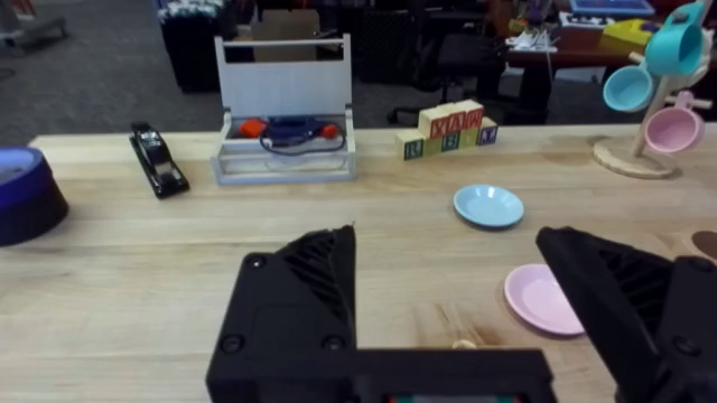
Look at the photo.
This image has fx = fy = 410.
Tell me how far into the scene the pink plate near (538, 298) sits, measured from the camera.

Looking through the camera, the pink plate near (538, 298) is about 37.1 centimeters away.

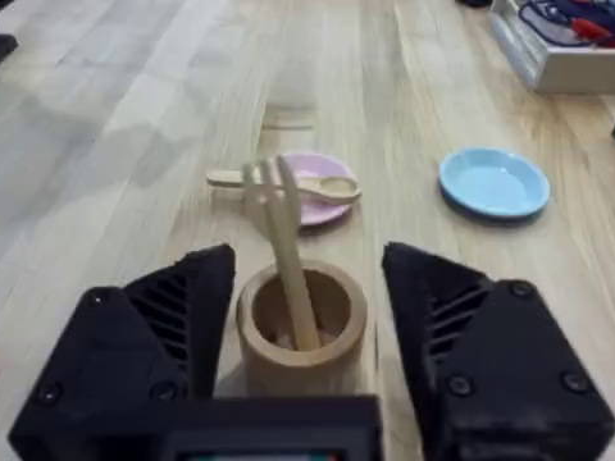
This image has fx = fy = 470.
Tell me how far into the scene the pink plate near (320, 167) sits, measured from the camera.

Looking through the camera, the pink plate near (320, 167) is about 35.8 centimeters away.

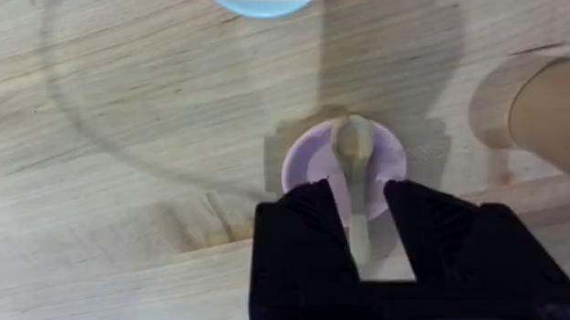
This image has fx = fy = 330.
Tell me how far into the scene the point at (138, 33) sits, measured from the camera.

Looking through the camera, the point at (138, 33) is about 18.1 centimeters away.

